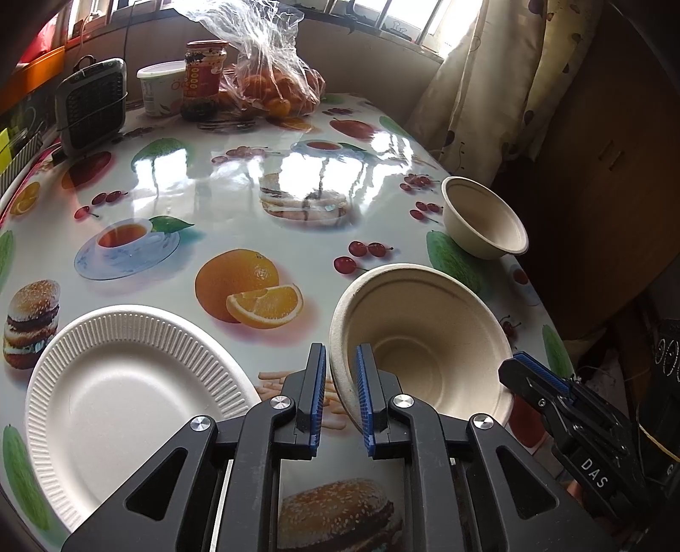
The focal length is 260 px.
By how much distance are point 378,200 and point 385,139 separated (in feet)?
0.656

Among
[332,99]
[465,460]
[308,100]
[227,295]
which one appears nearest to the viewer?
[465,460]

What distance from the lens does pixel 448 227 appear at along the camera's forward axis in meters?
0.278

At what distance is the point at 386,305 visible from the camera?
17.0 centimetres

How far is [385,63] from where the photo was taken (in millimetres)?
513

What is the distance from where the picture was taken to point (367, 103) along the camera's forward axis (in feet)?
1.672

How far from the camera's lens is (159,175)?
22.0 cm

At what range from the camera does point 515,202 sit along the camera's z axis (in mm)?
803

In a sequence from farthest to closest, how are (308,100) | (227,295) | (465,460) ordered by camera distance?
(308,100) > (227,295) > (465,460)

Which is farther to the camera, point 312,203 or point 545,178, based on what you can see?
point 545,178

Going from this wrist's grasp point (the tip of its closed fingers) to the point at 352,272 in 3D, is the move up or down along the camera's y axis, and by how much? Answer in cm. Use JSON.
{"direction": "up", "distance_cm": 4.5}

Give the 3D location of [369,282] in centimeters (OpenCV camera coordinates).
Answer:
(1.8, -0.2, 15.0)

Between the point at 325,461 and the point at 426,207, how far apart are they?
1.013 feet

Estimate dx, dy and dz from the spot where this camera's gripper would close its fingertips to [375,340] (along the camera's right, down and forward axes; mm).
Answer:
(25, 3, 43)

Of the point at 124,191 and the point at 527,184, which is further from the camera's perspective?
the point at 527,184

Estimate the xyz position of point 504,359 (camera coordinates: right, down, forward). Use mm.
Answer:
(116, 52, 149)

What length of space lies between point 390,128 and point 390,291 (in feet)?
1.398

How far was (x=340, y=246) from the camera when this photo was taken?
0.235 metres

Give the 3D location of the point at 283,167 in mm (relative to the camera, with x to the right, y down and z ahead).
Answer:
(-64, -138, 281)

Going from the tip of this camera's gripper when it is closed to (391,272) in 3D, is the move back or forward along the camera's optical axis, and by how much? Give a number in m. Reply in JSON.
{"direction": "forward", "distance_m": 0.030}

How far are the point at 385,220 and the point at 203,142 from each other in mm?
257

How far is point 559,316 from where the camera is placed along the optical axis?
709 millimetres

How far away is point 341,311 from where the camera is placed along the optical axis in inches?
5.29

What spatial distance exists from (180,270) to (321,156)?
0.780ft

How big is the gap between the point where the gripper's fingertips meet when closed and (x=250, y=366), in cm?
6.3

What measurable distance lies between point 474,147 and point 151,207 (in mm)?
623

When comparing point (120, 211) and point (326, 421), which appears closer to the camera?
point (326, 421)
